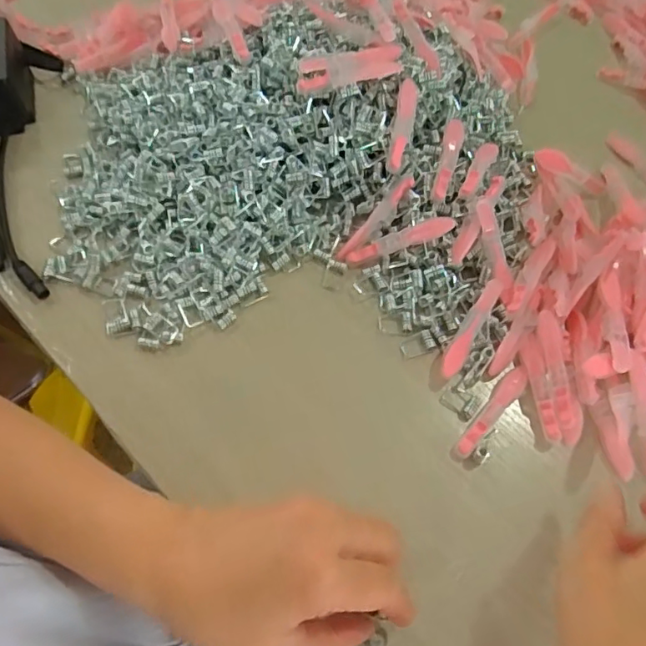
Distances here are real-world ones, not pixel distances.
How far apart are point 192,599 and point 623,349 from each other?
291mm

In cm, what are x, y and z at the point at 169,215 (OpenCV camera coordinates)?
(-11.1, -7.8, 39.0)

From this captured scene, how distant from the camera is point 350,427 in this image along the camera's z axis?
35.0 centimetres

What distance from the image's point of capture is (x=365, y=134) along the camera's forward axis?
403 millimetres

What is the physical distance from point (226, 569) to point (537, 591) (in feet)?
0.596

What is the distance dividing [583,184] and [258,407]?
1.007 feet

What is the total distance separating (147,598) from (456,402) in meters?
0.213

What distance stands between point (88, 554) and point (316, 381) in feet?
0.557

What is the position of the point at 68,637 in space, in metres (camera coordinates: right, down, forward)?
(-0.112, 0.139, 0.238)

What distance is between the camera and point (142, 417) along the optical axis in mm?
342

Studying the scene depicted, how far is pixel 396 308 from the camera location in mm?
377

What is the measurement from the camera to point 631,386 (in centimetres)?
33.9

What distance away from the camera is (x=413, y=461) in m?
0.338

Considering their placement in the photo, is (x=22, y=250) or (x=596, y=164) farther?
(x=596, y=164)

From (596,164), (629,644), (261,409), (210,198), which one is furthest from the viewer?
(596,164)

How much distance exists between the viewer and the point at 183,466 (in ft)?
1.098

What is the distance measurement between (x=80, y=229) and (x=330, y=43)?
9.32 inches

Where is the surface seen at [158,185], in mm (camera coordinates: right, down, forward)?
(-121, -100, 394)

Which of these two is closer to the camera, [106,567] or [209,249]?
[106,567]

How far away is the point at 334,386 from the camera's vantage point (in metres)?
0.361

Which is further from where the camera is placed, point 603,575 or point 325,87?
point 325,87

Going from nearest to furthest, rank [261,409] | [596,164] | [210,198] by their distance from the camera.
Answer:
[261,409] → [210,198] → [596,164]

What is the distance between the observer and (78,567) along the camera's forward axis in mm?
242
